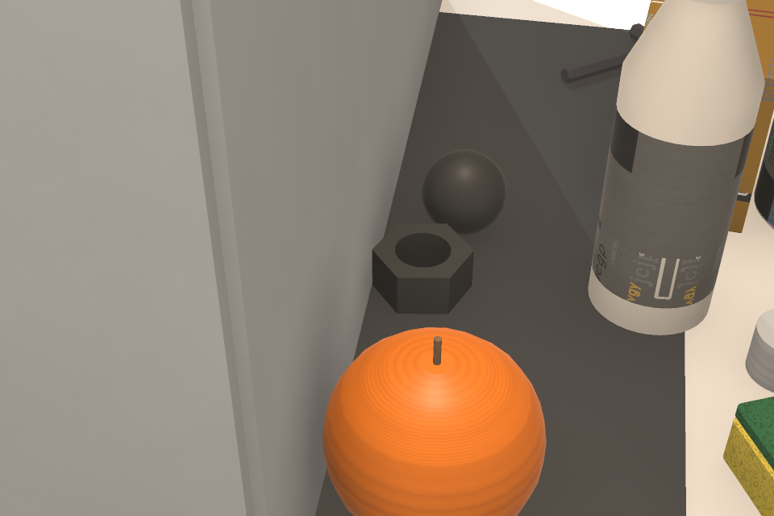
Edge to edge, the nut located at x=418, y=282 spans 0.043 m.
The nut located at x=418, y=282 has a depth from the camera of 0.444 m.
